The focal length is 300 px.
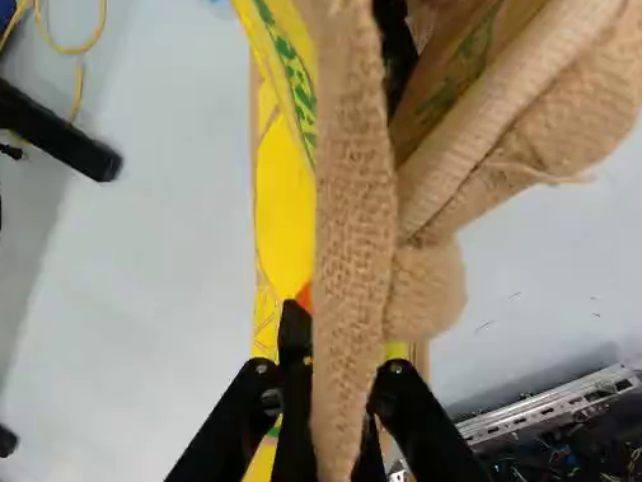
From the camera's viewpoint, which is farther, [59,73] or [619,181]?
[59,73]

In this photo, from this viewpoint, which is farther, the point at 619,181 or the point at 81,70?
the point at 81,70

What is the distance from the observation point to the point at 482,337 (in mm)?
611

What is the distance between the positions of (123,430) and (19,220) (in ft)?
1.889

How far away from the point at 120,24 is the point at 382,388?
77.5 centimetres

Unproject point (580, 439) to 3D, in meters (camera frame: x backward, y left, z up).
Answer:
(-0.496, -0.445, -0.341)

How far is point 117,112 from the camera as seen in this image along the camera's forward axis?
2.012 ft

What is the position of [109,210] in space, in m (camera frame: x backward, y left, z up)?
(-0.660, 0.456, 0.066)

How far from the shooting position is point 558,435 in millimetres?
516

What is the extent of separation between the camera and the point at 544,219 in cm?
55.2

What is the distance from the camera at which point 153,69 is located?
23.08 inches

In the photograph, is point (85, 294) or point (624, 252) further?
point (85, 294)

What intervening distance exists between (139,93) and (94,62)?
4.29 inches

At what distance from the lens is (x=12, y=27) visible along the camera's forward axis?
58.0cm

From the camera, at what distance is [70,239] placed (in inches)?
27.09

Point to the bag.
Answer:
(355, 190)

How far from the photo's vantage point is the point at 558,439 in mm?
514

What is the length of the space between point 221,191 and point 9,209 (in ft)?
1.710
